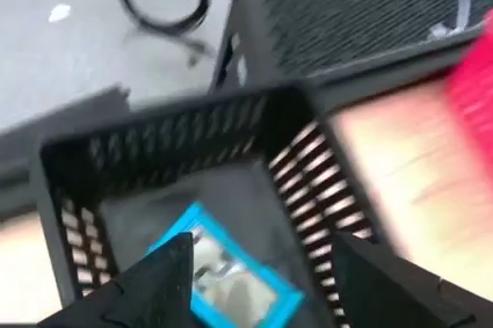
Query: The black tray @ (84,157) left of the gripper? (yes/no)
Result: Yes
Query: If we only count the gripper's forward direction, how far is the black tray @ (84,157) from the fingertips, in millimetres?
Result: Roughly 35 millimetres.
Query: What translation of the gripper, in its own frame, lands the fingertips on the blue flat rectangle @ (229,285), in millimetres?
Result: 9 millimetres to the left / 39 millimetres down / 34 millimetres forward.
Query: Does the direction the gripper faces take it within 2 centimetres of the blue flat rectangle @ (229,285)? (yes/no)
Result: No
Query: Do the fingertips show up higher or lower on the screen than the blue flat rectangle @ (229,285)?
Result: Higher.
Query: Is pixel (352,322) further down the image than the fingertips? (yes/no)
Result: Yes.
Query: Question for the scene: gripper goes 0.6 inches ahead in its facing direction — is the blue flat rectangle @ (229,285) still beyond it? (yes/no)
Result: Yes
